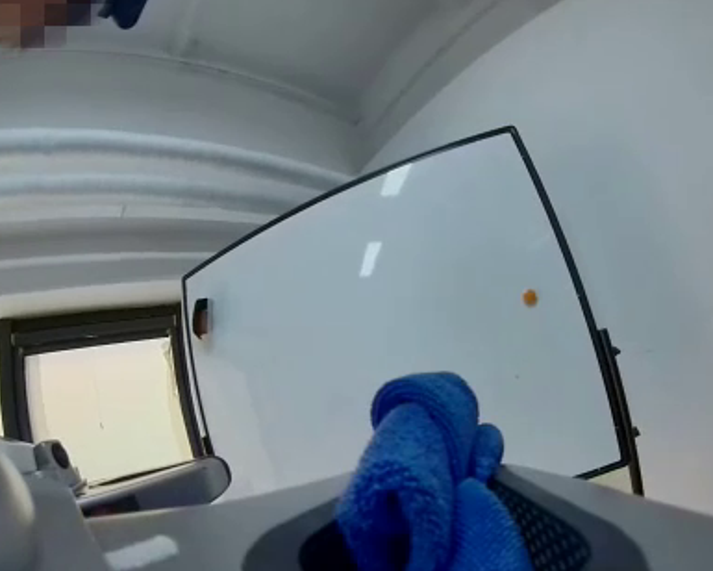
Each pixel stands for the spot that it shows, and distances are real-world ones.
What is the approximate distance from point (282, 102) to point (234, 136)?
1.763ft

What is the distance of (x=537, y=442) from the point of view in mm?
468

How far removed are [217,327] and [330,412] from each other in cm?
49.6

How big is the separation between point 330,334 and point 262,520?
688 millimetres

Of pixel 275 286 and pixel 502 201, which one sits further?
pixel 275 286

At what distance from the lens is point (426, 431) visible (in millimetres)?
74

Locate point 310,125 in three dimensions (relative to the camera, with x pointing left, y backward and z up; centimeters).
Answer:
(37.9, -200.4, 114.5)

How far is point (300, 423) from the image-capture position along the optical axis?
0.74 metres

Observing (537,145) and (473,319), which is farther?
(537,145)

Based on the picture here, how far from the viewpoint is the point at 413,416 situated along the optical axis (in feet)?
0.26

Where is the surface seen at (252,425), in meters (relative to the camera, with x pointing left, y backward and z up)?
(0.335, -0.817, -0.408)

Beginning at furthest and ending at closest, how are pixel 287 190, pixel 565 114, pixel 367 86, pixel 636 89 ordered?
pixel 367 86 → pixel 287 190 → pixel 565 114 → pixel 636 89

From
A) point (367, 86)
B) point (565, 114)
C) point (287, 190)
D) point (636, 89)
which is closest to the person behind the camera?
point (636, 89)

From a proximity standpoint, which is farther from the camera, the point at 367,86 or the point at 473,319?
the point at 367,86

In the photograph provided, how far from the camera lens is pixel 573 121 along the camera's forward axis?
759 mm

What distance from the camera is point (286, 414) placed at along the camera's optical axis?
767mm

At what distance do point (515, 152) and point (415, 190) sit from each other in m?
0.28

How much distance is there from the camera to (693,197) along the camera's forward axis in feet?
1.42

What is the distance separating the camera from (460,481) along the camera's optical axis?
67mm

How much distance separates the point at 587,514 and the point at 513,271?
0.61 m

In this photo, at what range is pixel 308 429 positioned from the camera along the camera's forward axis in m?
0.73

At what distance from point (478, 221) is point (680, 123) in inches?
30.88

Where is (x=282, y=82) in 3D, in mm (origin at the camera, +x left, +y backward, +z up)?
(607, -1915, 1442)
